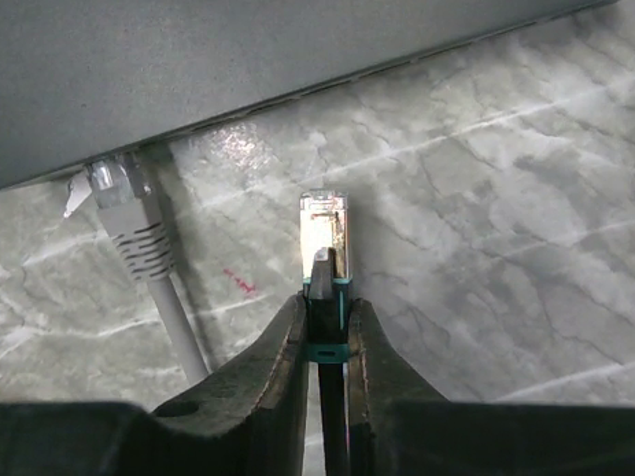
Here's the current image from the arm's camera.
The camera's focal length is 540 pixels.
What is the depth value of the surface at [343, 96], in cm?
14.0 centimetres
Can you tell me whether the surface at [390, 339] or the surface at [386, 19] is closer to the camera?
The surface at [386, 19]
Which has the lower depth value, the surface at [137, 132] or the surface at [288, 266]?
The surface at [137, 132]
